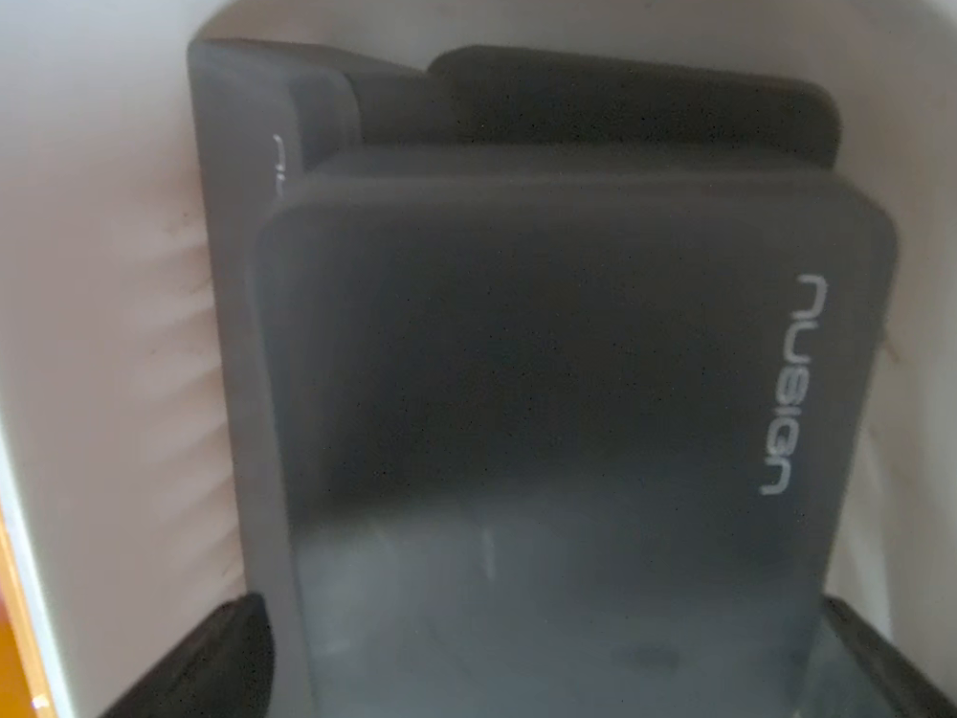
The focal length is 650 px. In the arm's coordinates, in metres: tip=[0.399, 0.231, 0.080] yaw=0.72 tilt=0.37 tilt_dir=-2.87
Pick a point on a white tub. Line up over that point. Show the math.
White tub: pixel (47, 293)
Spot straight below the gripper: (628, 419)
Offset right in the picture ≈ -0.097 m
Offset up in the picture ≈ 0.036 m
Picture right, in the arm's axes = (cos(yaw), sin(yaw)) = (cos(0.72), sin(0.72)) = (0.752, 0.659)
Picture up, in the arm's axes = (-sin(yaw), cos(yaw)) = (-0.659, 0.752)
Move = offset right × picture right + offset up × picture up = -0.097 × (0.752, 0.659) + 0.036 × (-0.659, 0.752) = (-0.097, -0.037) m
Target = tip + move = (0.399, 0.231) + (-0.097, -0.037) = (0.302, 0.194) m
Distance to move = √((-0.097)² + (-0.037)²) = 0.104 m
Lined up before the move (within 0.02 m)? 0.104 ≥ 0.02, so no
